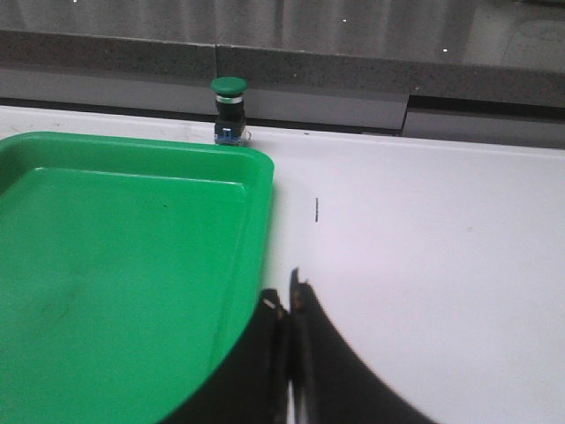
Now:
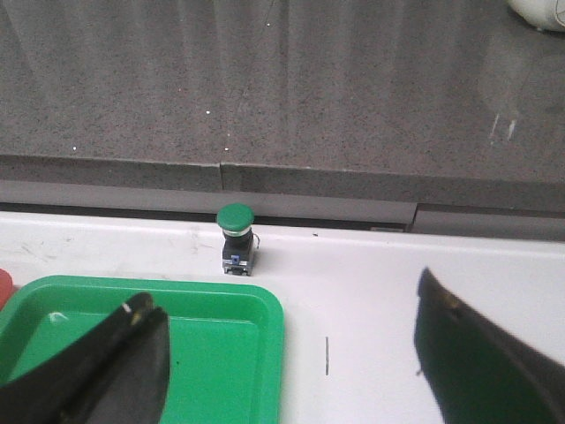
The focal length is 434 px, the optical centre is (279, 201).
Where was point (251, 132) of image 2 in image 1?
[247, 31]
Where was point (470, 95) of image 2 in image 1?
[458, 25]
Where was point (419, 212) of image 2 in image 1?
[409, 114]
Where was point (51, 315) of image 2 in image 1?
[37, 169]
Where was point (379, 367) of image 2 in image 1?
[368, 219]
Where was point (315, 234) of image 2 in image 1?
[306, 133]
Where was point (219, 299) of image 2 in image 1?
[209, 156]
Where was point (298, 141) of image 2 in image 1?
[293, 38]
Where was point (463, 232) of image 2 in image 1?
[452, 138]
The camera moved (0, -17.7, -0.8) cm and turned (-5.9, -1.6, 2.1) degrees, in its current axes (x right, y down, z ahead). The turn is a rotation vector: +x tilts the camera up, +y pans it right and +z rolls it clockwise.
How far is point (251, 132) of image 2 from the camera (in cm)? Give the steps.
Match in image 1: (247, 31)
Lens distortion: small
Corrected for the turn = (247, 31) rotated by (5.9, 1.6, -2.1) degrees = (251, -21)
Shift in y = -21 − 132 = -153 px
Pixels from centre = -21 − 201 = -222 px
Depth = (focal length × move down − pixels from centre × move ahead) / shift = (434 × (-17.7) − (-222) × (-0.8)) / (-153) = (-7681.8 − 177.6) / (-153) = -7859.4 / (-153) = 51.4 cm
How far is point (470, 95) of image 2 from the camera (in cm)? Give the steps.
Match in image 1: (458, 25)
Lens distortion: small
Corrected for the turn = (458, 25) rotated by (5.9, 1.6, -2.1) degrees = (474, -39)
Shift in y = -39 − 95 = -134 px
Pixels from centre = -39 − 201 = -240 px
Depth = (focal length × move down − pixels from centre × move ahead) / shift = (434 × (-17.7) − (-240) × (-0.8)) / (-134) = (-7681.8 − 192) / (-134) = -7873.8 / (-134) = 58.8 cm
